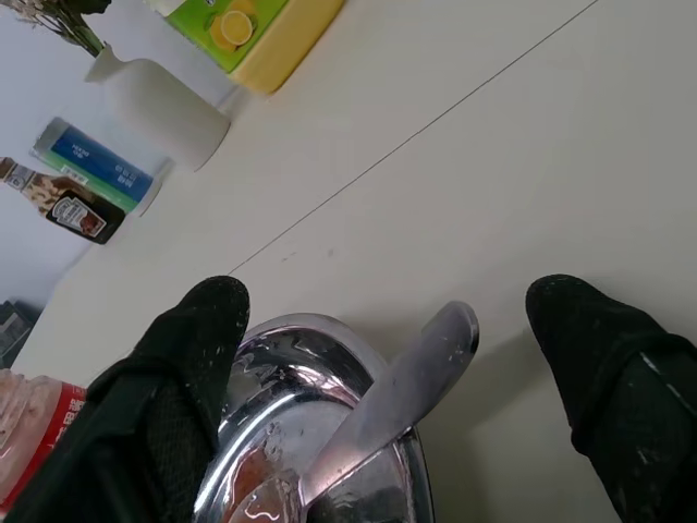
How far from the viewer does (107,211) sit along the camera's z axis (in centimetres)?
68.7

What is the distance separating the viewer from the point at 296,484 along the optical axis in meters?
0.138

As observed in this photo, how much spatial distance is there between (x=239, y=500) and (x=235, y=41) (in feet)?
1.218

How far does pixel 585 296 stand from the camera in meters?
0.084

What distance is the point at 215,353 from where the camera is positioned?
0.081 meters

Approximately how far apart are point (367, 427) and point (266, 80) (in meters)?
0.390

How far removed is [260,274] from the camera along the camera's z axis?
259 millimetres

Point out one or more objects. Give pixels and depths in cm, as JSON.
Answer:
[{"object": "spoon", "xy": [386, 397], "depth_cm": 9.2}]

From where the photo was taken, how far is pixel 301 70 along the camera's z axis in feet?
1.347

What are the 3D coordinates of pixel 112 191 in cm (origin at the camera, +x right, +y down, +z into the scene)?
(-31.5, -9.6, 58.0)

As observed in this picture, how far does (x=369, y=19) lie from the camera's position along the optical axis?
1.153ft

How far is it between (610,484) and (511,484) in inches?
1.31

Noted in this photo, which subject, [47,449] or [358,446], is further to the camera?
[47,449]

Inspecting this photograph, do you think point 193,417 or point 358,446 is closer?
point 193,417

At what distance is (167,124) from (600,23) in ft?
1.362

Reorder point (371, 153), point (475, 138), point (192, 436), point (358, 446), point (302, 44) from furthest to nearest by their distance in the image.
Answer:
1. point (302, 44)
2. point (371, 153)
3. point (475, 138)
4. point (358, 446)
5. point (192, 436)

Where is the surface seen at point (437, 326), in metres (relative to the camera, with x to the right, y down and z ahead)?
(0.019, 0.014, 0.090)

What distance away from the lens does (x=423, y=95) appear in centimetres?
22.8
